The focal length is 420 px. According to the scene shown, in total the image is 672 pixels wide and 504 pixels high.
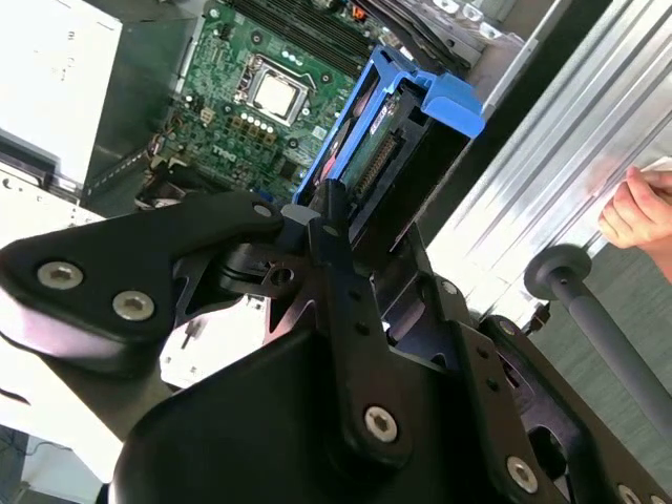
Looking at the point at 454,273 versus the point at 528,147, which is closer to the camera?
the point at 528,147

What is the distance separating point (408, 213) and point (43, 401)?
10.9 cm

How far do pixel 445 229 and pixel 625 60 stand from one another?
245 millimetres

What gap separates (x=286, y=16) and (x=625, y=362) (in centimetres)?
49.7

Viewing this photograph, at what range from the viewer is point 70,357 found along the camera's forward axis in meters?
0.065

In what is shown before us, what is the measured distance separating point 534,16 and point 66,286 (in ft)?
1.223

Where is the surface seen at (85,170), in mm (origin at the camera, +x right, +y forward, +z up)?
(-192, 318, 61)

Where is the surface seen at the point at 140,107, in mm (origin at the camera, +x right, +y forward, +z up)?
(-171, 363, 125)

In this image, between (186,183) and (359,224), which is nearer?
(359,224)

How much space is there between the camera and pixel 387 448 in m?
0.062

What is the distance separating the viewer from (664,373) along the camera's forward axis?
1.731 meters

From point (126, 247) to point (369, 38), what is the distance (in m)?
0.372

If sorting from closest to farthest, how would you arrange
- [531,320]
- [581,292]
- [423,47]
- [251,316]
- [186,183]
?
[423,47]
[186,183]
[581,292]
[531,320]
[251,316]

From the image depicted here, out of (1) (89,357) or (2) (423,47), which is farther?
(2) (423,47)

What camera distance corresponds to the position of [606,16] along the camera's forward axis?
39.0 cm

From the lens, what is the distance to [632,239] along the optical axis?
456 mm

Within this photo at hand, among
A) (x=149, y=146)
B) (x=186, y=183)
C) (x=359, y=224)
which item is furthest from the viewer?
(x=149, y=146)

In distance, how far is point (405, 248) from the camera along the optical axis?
5.53 inches

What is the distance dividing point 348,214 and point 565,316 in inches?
69.46

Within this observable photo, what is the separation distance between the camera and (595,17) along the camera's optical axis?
0.240 metres

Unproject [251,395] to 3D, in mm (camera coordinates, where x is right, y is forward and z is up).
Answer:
(-14, 67, -24)

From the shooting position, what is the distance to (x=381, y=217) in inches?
5.64

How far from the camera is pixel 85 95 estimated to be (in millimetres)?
289
